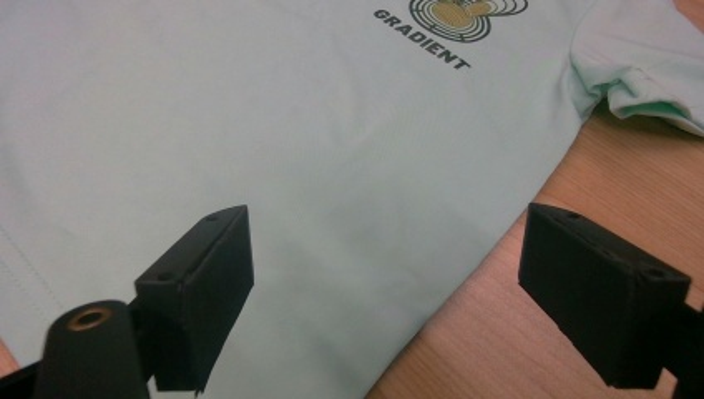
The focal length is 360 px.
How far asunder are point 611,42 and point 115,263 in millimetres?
290

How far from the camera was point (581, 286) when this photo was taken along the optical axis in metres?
0.075

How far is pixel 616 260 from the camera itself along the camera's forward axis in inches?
2.67

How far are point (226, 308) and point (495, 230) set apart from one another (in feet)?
0.382

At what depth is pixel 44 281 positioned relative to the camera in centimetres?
13.5

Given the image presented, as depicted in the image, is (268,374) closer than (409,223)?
Yes

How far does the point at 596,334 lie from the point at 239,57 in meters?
0.195

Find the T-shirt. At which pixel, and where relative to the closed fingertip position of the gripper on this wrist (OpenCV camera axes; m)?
(291, 150), offset (-0.037, -0.029, 0.055)

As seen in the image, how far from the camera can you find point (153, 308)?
6.2cm

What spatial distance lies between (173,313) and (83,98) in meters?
0.168

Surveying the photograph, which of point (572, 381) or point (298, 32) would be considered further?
point (298, 32)

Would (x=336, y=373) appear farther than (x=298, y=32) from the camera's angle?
No

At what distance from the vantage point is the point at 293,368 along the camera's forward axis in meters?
0.125

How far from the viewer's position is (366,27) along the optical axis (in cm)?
21.1

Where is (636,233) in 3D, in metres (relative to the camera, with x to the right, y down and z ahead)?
(0.126, 0.015, 0.159)

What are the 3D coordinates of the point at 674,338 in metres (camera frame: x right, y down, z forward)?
(0.057, 0.025, 0.064)

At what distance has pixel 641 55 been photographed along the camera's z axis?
214mm

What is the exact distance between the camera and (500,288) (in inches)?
5.66
